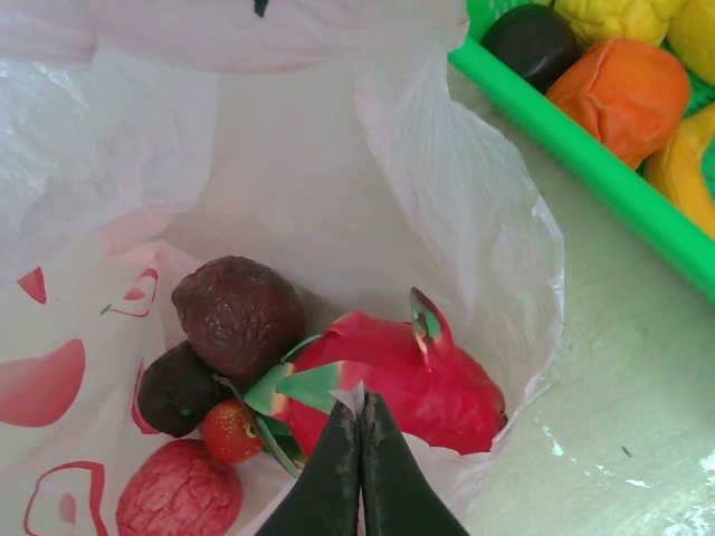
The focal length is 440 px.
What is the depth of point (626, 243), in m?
0.276
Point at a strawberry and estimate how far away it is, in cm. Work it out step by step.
Location: (231, 431)
Edges: (212, 408), (243, 460)
Size in the image = √((243 − 212)² + (460 − 408)²) = 61 px
True size ≈ 3.6 cm
Distance from the camera = focal length × true size ÷ size in the image = 440 × 3.6 ÷ 61 = 26.0 cm
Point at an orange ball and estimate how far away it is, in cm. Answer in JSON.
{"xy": [626, 94], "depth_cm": 22.5}
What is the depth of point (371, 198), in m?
0.326
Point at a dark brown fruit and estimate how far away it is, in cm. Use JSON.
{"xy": [237, 314], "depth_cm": 25.4}
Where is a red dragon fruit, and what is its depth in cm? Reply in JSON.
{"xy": [430, 385], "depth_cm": 20.0}
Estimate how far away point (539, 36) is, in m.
0.258
